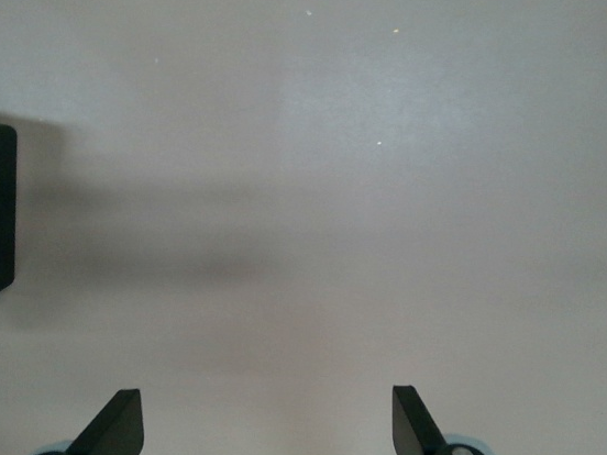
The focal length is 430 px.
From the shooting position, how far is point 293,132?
1.808ft

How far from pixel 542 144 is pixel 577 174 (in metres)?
0.062

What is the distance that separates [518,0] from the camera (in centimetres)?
51.9

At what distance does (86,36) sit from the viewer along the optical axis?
53.1 centimetres

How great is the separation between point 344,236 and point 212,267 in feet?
0.612

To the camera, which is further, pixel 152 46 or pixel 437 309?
pixel 437 309

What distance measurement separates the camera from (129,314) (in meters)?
0.602

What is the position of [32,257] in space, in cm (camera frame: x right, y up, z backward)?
(-38.2, -4.3, -58.7)

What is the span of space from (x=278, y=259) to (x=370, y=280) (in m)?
0.129

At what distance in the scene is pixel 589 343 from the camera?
1.970 ft

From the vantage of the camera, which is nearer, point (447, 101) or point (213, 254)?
point (447, 101)

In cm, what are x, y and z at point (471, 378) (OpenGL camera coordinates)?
(24.4, -22.0, -61.3)

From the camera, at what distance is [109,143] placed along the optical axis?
556mm

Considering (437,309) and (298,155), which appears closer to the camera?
(298,155)

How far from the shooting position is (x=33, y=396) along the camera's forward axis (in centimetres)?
62.9

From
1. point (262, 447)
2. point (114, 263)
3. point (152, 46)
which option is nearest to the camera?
point (152, 46)

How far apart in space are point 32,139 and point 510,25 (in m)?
0.624

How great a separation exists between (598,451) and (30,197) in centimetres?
90.3

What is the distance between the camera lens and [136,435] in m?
0.144

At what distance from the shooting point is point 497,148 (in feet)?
1.811

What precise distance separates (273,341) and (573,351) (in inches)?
16.88

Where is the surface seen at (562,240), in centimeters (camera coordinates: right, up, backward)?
(34.8, -1.7, -57.3)

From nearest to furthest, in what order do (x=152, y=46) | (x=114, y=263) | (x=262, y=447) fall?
(x=152, y=46)
(x=114, y=263)
(x=262, y=447)
